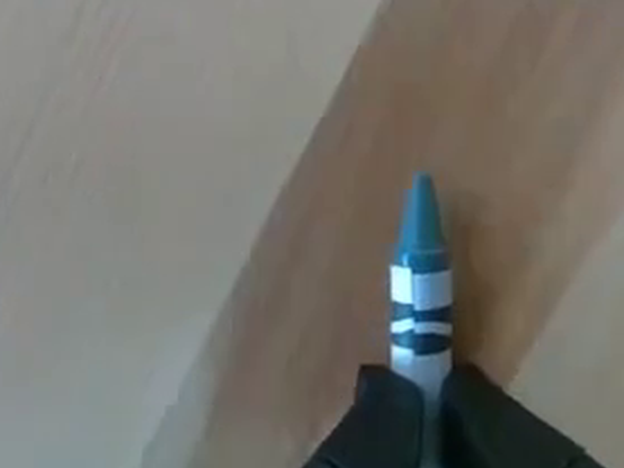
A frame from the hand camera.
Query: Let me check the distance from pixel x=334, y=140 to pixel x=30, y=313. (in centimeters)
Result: 5.2
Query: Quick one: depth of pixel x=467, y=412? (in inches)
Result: 3.3
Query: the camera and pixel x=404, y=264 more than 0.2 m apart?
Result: no
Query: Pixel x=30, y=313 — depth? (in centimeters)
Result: 11.0
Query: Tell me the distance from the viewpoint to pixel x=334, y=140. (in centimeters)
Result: 10.7
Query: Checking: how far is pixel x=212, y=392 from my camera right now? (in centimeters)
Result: 11.2
